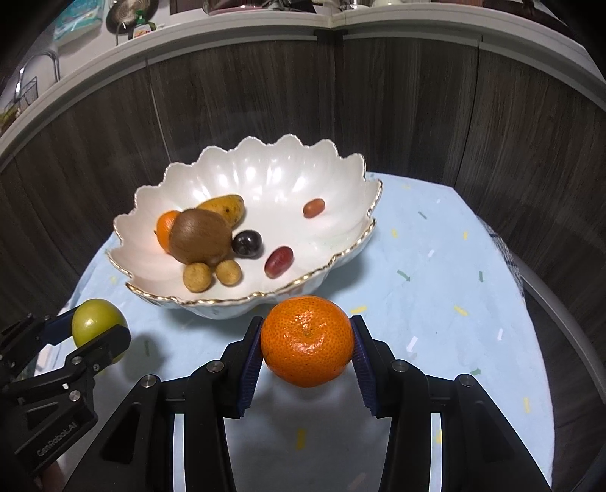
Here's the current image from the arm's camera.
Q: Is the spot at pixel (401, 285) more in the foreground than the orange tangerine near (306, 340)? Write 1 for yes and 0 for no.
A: 0
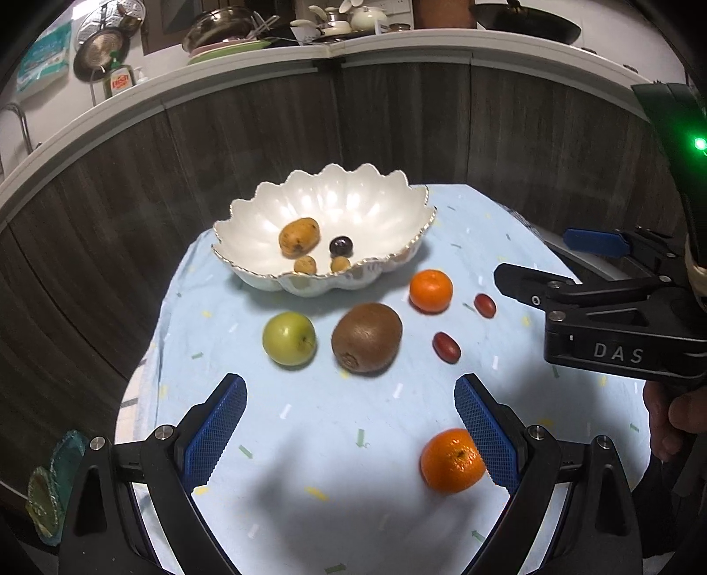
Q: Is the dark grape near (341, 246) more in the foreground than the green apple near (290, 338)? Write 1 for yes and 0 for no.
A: 0
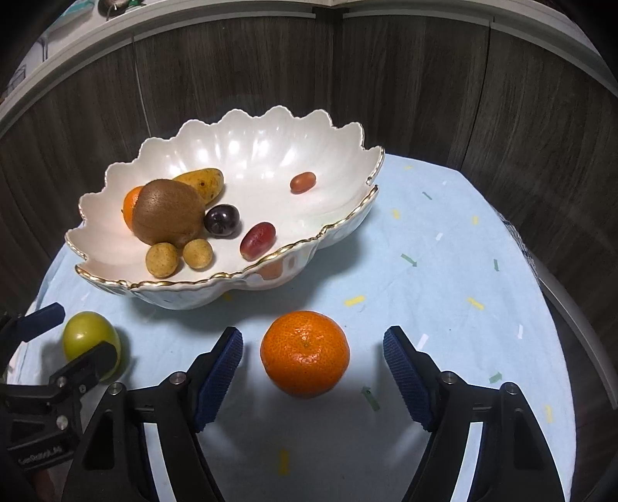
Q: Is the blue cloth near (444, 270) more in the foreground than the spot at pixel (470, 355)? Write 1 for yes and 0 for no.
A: 0
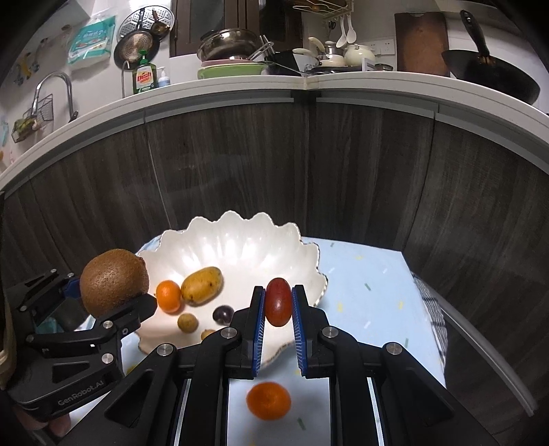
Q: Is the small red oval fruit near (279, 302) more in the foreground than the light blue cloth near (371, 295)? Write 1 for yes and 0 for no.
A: 1
